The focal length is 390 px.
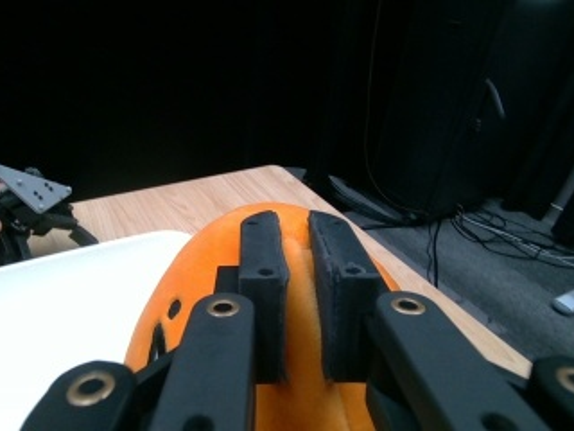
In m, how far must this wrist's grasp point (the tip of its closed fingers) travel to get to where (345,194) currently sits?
1.877

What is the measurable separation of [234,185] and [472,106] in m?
1.217

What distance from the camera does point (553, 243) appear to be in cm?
192.4

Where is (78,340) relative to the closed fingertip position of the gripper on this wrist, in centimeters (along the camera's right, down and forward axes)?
(-20.4, 11.6, 25.2)

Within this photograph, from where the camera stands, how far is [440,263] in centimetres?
168.7

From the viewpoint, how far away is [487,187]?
2033 mm

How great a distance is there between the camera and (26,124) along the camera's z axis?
3.908 feet

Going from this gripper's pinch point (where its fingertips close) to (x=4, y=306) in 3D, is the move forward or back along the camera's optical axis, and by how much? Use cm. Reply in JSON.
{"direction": "forward", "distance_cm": 19.5}

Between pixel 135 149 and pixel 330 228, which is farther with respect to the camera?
pixel 135 149

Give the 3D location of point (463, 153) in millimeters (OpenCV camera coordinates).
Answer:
(744, -262, 1707)

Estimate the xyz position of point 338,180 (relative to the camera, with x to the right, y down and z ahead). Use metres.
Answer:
(0.258, -0.180, 2.036)

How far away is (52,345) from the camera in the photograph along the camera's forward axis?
1.157 ft

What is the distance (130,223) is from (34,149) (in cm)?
90.5

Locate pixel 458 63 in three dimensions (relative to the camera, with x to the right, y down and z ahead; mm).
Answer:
(645, -574, 1521)

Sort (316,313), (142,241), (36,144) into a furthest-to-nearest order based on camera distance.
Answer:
1. (36,144)
2. (142,241)
3. (316,313)

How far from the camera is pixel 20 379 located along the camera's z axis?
350 millimetres

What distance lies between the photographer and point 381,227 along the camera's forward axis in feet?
6.118

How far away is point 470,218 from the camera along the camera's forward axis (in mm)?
1999

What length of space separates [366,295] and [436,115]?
1714 millimetres

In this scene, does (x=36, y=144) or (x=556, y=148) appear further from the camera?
(x=556, y=148)

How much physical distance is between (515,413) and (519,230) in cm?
221.0

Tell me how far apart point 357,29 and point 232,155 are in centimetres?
72.6

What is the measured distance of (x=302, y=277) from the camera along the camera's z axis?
9.2 cm

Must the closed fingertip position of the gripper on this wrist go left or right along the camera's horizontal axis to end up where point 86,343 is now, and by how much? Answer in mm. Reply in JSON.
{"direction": "left", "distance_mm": 199}

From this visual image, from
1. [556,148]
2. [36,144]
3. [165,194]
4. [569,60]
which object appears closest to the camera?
[165,194]

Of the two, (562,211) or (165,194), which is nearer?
(165,194)

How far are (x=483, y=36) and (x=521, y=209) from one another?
1.062 m
